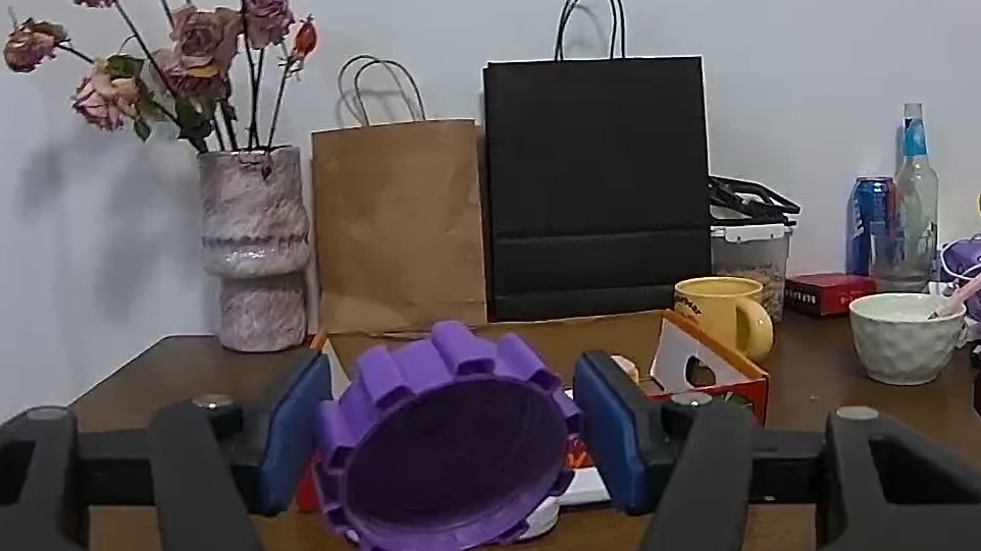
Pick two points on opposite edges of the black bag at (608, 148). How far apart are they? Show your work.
Real size ≈ 25.5 cm
Endpoints: (485, 152), (706, 145)
Size in pixels = √((706 - 485)² + (152 - 145)²) = 221 px
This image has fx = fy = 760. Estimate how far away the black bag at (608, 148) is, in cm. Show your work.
Distance = focal length · real size / size in pixels = 760 · 25.5 / 221 = 87.7 cm
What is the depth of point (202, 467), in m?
0.083
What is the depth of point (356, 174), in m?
0.927
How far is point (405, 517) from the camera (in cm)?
14.0
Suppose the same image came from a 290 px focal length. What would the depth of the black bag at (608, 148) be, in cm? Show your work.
Distance = focal length · real size / size in pixels = 290 · 25.5 / 221 = 33.5 cm
